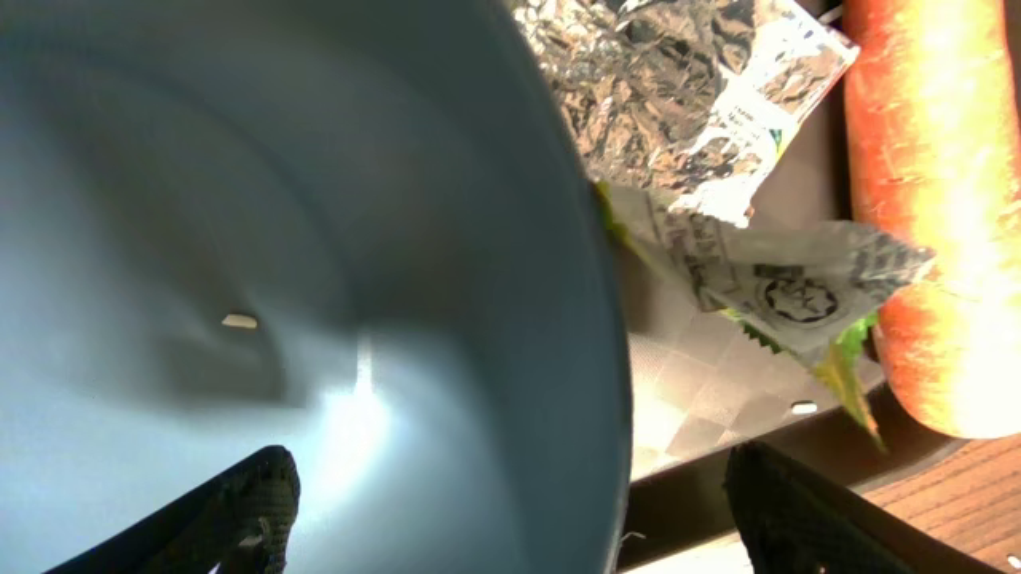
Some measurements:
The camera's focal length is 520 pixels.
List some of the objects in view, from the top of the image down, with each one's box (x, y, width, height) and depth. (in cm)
- carrot: [844, 0, 177, 437], 8.9 cm
- crumpled foil wrapper: [512, 0, 345, 226], 9.5 cm

